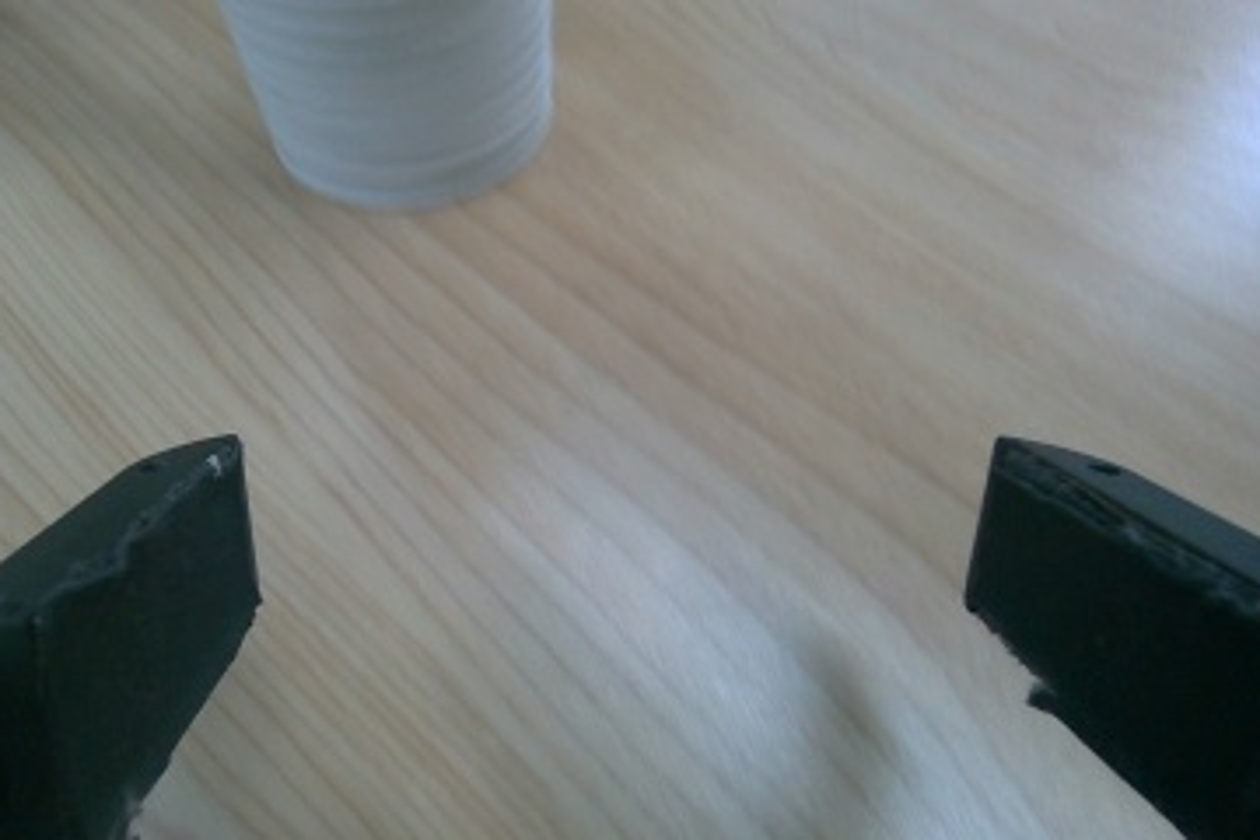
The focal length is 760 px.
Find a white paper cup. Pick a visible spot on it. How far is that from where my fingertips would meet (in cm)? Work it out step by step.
Where the fingertips would meet: at (601, 463), depth ≈ 11.2 cm
White paper cup: at (400, 85), depth ≈ 15.3 cm
Ahead = object depth − fingertip depth = 15.3 − 11.2 = 4.1 cm
Right of the fingertips ≈ -3.7 cm
Down from the fingertips ≈ -7.4 cm
Distance = √(ahead² + right² + down²) = √(4.1² + (-3.7)² + (-7.4)²) = 9.2 cm
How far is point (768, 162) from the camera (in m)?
0.182
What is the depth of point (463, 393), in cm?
15.1
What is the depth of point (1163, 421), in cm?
14.0
